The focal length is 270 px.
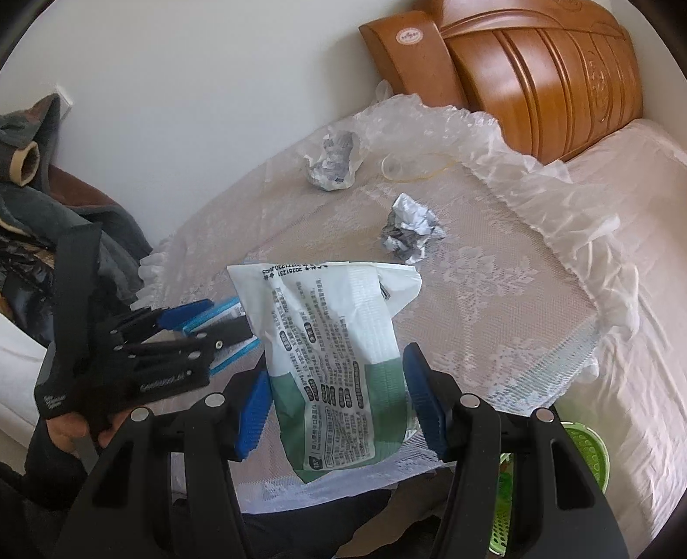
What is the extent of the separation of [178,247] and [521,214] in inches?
24.41

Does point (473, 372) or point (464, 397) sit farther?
point (473, 372)

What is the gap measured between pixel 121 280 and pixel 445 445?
2.194ft

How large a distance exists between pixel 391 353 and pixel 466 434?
46 millimetres

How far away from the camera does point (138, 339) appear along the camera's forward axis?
0.167 meters

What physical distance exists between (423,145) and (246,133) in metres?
0.416

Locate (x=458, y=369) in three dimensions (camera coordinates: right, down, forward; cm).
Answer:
(8.7, 6.8, 18.0)

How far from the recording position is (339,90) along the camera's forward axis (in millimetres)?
484

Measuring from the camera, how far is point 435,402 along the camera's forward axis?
2.92 inches

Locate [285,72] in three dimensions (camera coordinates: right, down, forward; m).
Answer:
(-0.119, -0.432, 0.426)

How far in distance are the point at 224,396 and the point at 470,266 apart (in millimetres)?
217

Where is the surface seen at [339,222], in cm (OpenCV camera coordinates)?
(-0.5, -7.0, 32.4)

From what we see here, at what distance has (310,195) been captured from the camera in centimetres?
38.5

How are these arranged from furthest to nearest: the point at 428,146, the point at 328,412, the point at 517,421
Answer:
the point at 428,146 > the point at 328,412 > the point at 517,421

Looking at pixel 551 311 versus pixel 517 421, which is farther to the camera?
pixel 551 311

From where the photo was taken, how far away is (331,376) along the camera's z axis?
0.101 metres

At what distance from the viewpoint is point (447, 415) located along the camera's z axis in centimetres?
6.8

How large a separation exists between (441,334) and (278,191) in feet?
1.190

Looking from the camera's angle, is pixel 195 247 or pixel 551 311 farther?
pixel 195 247

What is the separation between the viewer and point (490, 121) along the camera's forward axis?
0.242 m

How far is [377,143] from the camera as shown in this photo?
0.301m

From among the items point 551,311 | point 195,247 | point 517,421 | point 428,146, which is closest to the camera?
point 517,421

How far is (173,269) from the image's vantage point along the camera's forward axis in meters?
0.467
